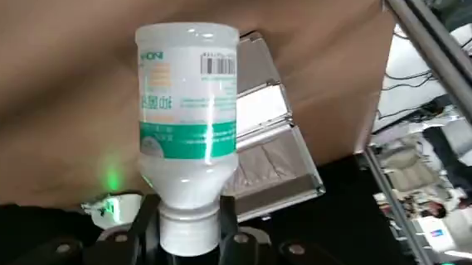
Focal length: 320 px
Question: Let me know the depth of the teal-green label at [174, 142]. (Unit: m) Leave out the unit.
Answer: 0.127

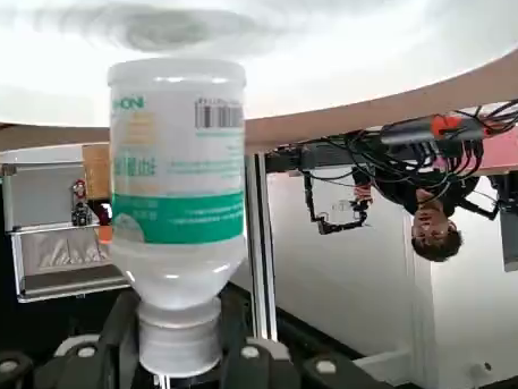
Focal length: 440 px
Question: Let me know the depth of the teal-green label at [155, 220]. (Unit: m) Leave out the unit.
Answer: 0.128

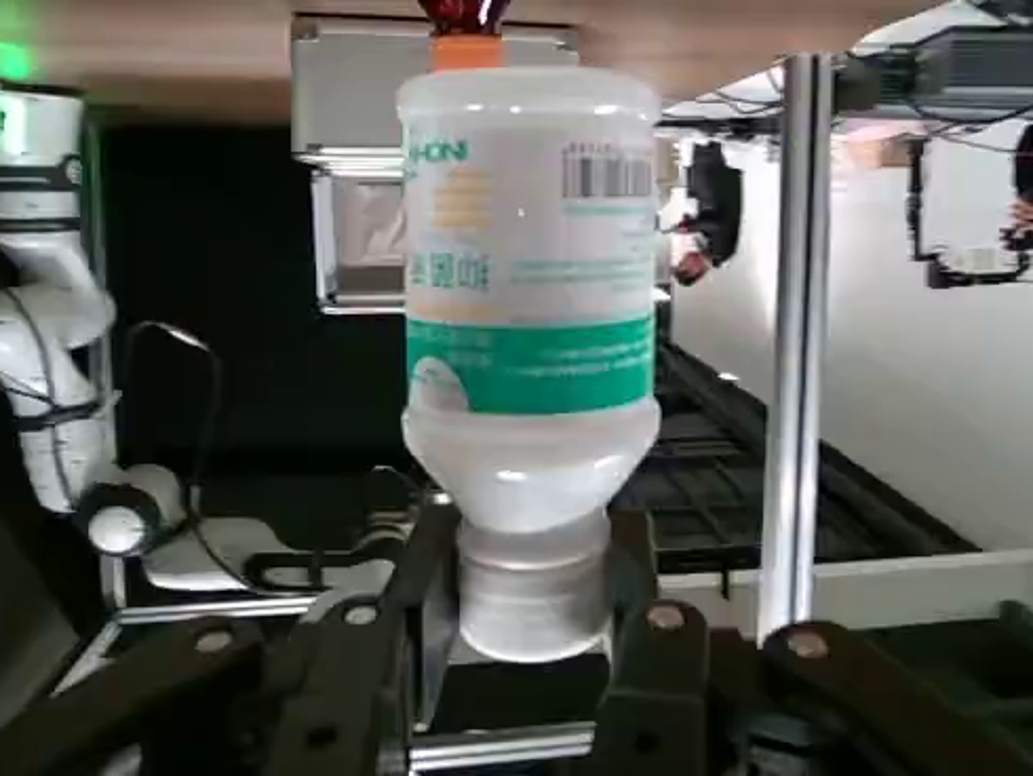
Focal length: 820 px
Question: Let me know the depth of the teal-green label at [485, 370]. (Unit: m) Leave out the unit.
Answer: 0.130

